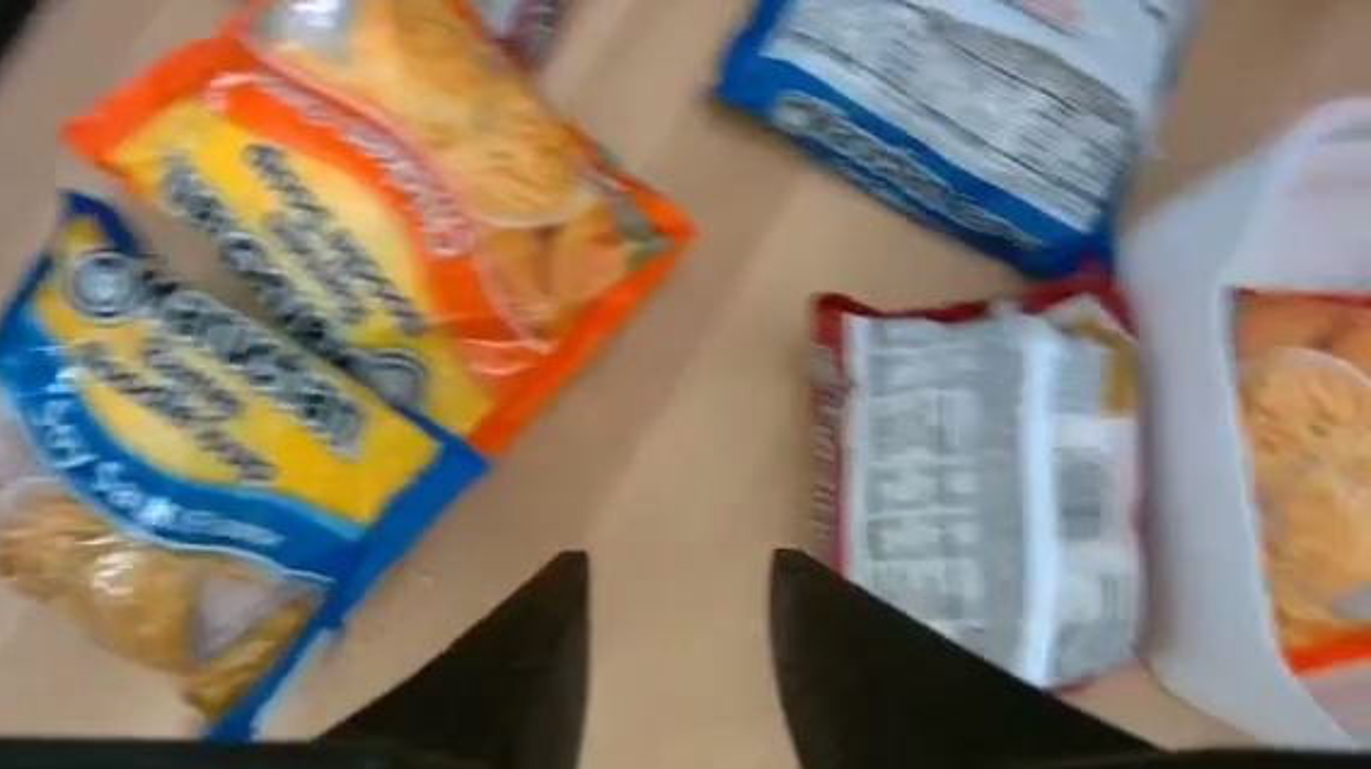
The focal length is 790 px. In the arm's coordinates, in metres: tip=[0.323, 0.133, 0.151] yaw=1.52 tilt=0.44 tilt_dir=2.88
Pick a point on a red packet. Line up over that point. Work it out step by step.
Red packet: at (985, 484)
Where the gripper would land: (590, 535)
Gap right in the image ~ 0.118 m
Gap up in the image ~ 0.017 m
Image right, in the arm's axes = (cos(yaw), sin(yaw)) = (cos(1.52), sin(1.52)) = (0.051, 0.999)
Image up, in the arm's axes = (-sin(yaw), cos(yaw)) = (-0.999, 0.051)
Move = gap right * image right + gap up * image up = 0.118 * (0.051, 0.999) + 0.017 * (-0.999, 0.051) = (-0.011, 0.119) m
Goal = tip + move = (0.323, 0.133) + (-0.011, 0.119) = (0.312, 0.252) m
Length of the move = sqrt((-0.011)**2 + 0.119**2) = 0.120 m
Already lined up (within 0.02 m)? 0.120 >= 0.02, so no
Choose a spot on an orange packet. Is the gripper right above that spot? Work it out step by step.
Orange packet: at (392, 206)
Where the gripper would land: (590, 535)
Gap right in the image ~ -0.060 m
Gap up in the image ~ 0.094 m
Image right, in the arm's axes = (cos(yaw), sin(yaw)) = (cos(1.52), sin(1.52)) = (0.051, 0.999)
Image up, in the arm's axes = (-sin(yaw), cos(yaw)) = (-0.999, 0.051)
Move = gap right * image right + gap up * image up = -0.060 * (0.051, 0.999) + 0.094 * (-0.999, 0.051) = (-0.097, -0.055) m
Goal = tip + move = (0.323, 0.133) + (-0.097, -0.055) = (0.226, 0.078) m
Length of the move = sqrt((-0.097)**2 + (-0.055)**2) = 0.112 m
Lined up (within 0.02 m)? 0.112 >= 0.02, so no
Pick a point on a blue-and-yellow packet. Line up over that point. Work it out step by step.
Blue-and-yellow packet: at (163, 472)
Where the gripper would land: (590, 535)
Gap right in the image ~ -0.121 m
Gap up in the image ~ 0.019 m
Image right, in the arm's axes = (cos(yaw), sin(yaw)) = (cos(1.52), sin(1.52)) = (0.051, 0.999)
Image up, in the arm's axes = (-sin(yaw), cos(yaw)) = (-0.999, 0.051)
Move = gap right * image right + gap up * image up = -0.121 * (0.051, 0.999) + 0.019 * (-0.999, 0.051) = (-0.025, -0.120) m
Goal = tip + move = (0.323, 0.133) + (-0.025, -0.120) = (0.298, 0.013) m
Length of the move = sqrt((-0.025)**2 + (-0.120)**2) = 0.123 m
Already lined up (within 0.02 m)? 0.123 >= 0.02, so no
